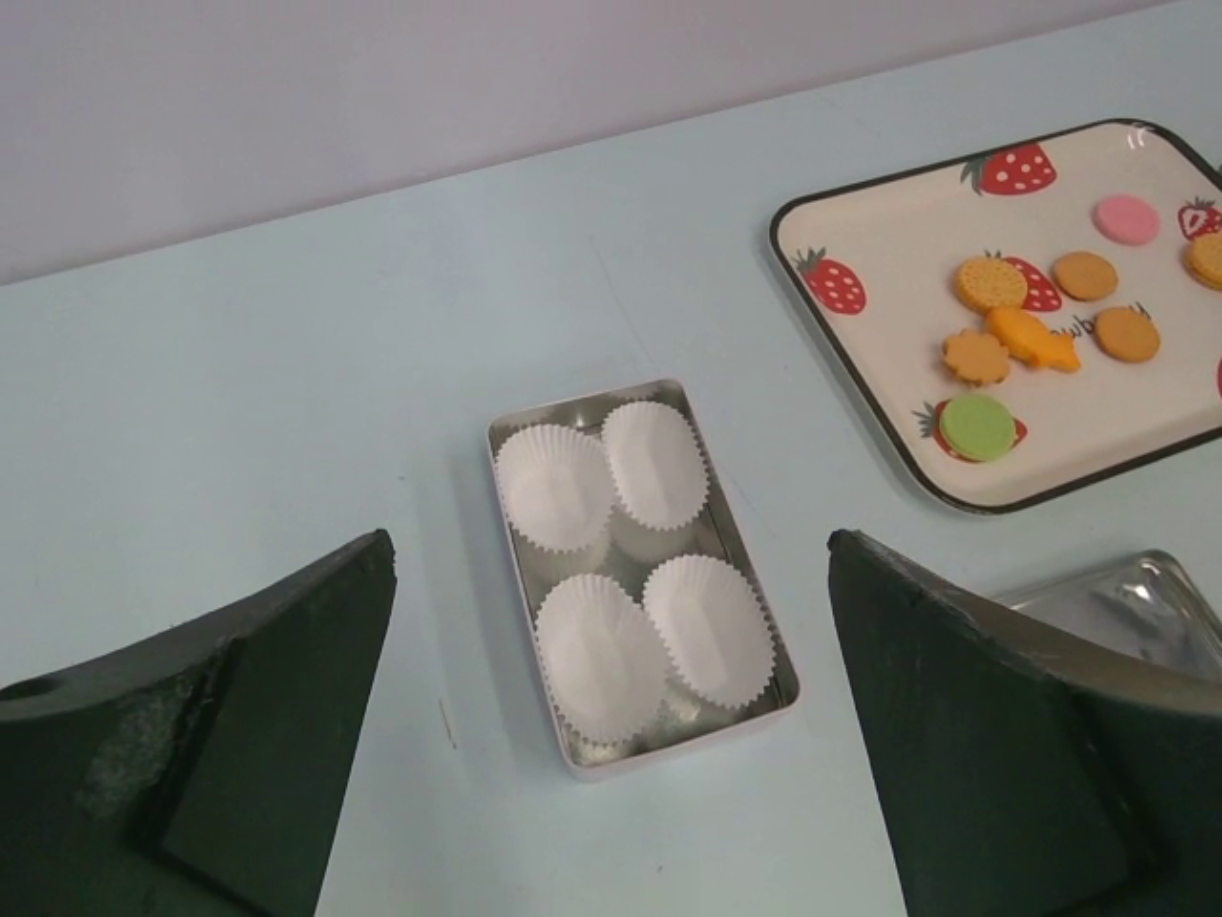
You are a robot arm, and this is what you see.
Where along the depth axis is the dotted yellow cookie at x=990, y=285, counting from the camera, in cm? 50.3 centimetres
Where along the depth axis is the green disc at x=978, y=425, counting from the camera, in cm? 45.4 centimetres
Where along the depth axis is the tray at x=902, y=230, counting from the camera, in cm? 54.0 centimetres
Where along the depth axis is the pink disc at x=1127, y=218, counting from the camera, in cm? 54.5 centimetres
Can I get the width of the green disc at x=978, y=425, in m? 0.045 metres
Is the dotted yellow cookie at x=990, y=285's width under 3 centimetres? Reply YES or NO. NO
